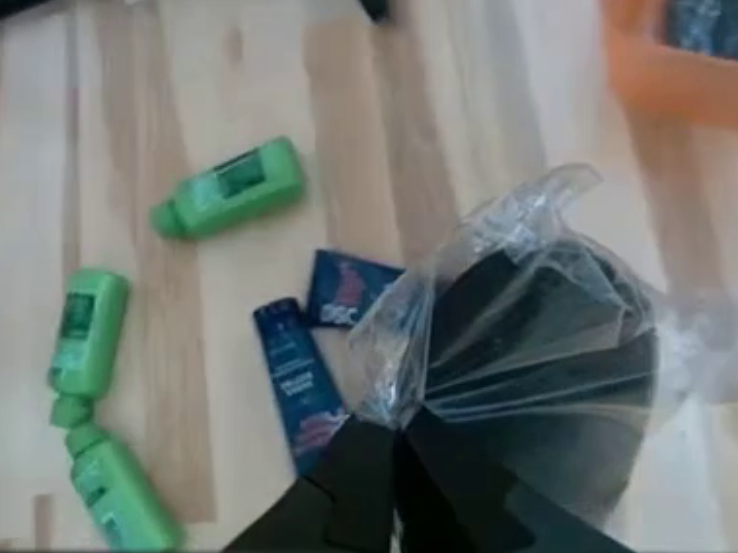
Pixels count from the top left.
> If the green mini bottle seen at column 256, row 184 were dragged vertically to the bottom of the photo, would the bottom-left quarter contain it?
Yes.
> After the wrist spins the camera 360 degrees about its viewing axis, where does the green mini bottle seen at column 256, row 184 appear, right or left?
Left.
